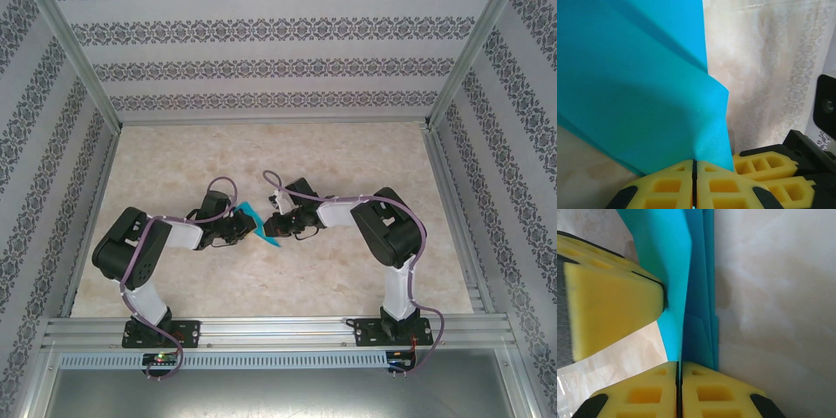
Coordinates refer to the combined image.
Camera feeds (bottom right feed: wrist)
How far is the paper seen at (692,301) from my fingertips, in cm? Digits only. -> 3.3
